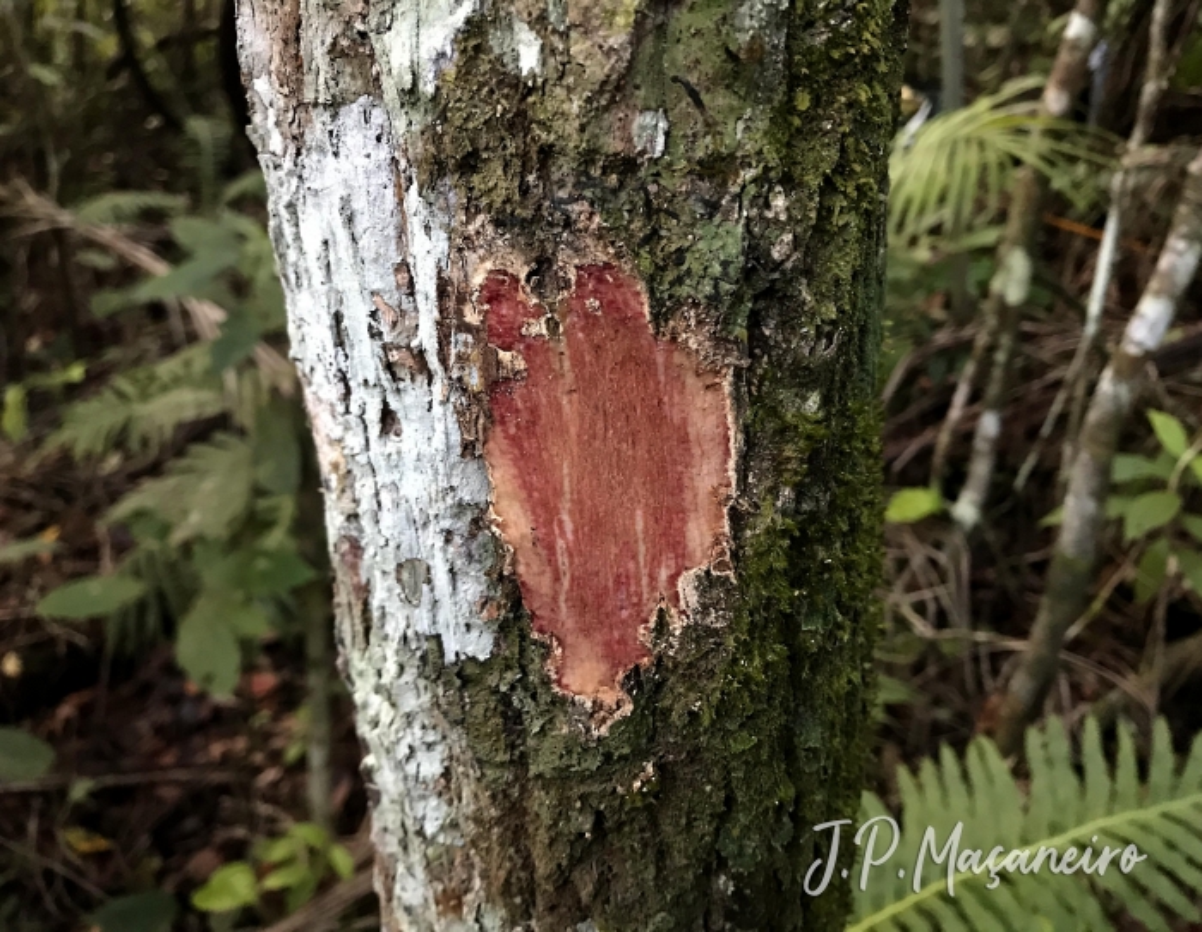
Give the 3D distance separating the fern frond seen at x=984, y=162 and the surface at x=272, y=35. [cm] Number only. 66.6
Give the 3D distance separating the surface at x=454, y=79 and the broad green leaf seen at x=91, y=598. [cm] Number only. 70.0
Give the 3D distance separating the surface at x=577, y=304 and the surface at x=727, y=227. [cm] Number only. 6.8
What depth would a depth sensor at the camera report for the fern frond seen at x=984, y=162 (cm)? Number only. 94.1
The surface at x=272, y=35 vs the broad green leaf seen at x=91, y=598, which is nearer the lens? surface at x=272, y=35
